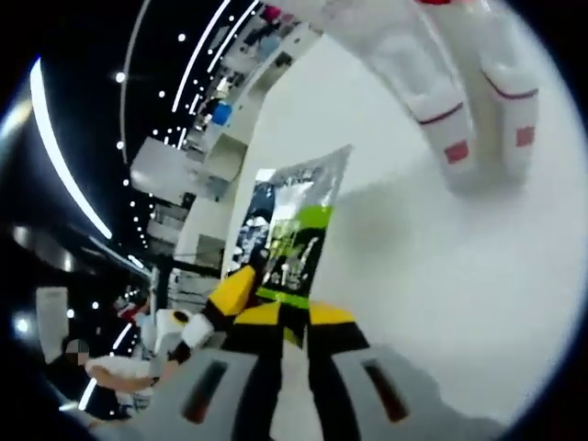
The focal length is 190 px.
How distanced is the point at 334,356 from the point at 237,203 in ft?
1.683

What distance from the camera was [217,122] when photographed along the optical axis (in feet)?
8.226

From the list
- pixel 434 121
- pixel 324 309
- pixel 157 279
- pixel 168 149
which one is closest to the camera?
pixel 434 121

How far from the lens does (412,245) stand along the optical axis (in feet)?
0.423

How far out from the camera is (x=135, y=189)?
3.689 metres

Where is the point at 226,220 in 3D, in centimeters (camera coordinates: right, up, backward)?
(-73.8, -1.6, -197.5)

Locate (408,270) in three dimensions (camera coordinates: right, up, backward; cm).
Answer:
(8.7, -4.0, -12.6)

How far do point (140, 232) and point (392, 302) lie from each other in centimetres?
598.7

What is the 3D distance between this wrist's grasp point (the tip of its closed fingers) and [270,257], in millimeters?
45

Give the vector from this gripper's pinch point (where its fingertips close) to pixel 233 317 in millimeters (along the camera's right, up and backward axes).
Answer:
(-65, -30, -17)

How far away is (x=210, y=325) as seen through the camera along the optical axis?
13.6 centimetres

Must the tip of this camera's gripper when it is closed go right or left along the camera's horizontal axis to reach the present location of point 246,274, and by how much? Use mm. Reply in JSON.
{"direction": "left", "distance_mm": 53}

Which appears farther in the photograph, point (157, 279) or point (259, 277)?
point (157, 279)

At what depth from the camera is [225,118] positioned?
2488mm

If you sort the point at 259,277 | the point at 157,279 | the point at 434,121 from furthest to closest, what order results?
the point at 157,279
the point at 259,277
the point at 434,121

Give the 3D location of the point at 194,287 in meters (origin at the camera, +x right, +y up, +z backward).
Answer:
(-0.867, -0.588, -1.416)

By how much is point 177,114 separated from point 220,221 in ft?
14.466

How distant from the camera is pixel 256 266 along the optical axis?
0.160 m

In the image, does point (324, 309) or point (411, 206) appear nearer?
point (324, 309)

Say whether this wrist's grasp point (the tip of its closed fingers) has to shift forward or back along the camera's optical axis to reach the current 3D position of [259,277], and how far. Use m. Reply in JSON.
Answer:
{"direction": "forward", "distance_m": 0.028}

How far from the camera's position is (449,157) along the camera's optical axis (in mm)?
76

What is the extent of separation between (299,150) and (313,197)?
0.723 ft

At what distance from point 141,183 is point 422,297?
509.0 centimetres

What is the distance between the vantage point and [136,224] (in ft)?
13.094

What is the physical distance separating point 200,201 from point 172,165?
280.4cm

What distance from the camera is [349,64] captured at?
284 mm

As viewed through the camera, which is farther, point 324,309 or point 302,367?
point 302,367
